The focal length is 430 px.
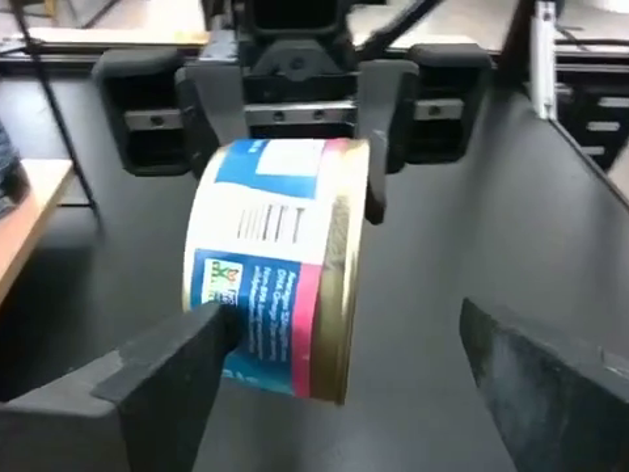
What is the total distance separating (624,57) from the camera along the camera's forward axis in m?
0.65

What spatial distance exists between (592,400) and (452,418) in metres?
0.21

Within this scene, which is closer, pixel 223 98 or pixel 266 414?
pixel 223 98

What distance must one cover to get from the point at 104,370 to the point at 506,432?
0.256 ft

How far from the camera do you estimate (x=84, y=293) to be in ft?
1.02

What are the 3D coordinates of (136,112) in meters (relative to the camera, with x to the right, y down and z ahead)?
(-0.082, -0.057, 0.195)

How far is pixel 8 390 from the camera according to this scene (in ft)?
0.84

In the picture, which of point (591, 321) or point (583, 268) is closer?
point (591, 321)

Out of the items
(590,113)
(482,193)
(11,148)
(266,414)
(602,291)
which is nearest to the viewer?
(266,414)

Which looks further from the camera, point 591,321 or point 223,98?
point 591,321

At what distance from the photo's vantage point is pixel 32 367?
26.6cm

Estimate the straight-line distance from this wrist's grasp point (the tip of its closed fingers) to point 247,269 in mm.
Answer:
28

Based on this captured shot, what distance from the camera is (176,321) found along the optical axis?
8.7 cm

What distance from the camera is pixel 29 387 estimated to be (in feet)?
0.84

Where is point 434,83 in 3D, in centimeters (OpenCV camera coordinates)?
(5.8, -7.4, 20.8)

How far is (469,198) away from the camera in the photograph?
1.366 feet

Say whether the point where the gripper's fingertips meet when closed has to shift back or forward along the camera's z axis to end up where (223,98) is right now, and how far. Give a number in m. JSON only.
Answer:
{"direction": "forward", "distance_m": 0.068}

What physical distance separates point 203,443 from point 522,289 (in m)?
0.26

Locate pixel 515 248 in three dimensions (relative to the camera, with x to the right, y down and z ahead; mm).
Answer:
(173, 11, 368)

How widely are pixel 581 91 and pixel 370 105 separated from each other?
60.2cm

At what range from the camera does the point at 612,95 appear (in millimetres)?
636

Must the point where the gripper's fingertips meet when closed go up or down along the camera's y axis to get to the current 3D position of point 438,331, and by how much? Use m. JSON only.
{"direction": "down", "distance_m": 0.047}

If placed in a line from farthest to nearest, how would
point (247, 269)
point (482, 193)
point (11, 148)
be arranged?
point (482, 193) → point (11, 148) → point (247, 269)

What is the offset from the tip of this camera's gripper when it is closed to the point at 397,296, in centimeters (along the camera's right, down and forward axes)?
(5.5, 2.6, 21.3)

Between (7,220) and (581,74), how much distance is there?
723 millimetres

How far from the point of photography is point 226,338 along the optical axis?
105mm

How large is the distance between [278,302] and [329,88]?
0.14m
